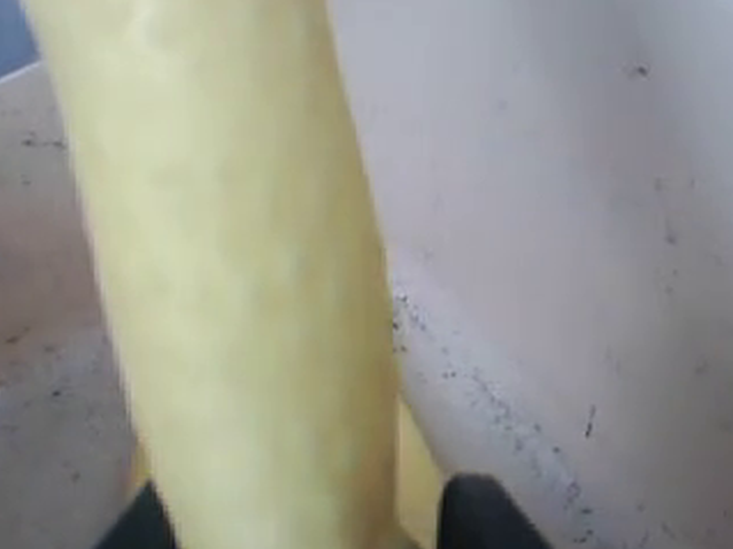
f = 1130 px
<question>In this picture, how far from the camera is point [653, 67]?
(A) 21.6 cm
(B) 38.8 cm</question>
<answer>(A) 21.6 cm</answer>
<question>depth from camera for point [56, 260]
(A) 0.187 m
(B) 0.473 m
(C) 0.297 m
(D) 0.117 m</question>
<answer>(C) 0.297 m</answer>
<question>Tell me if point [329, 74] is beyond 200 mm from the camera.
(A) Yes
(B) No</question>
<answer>(B) No</answer>
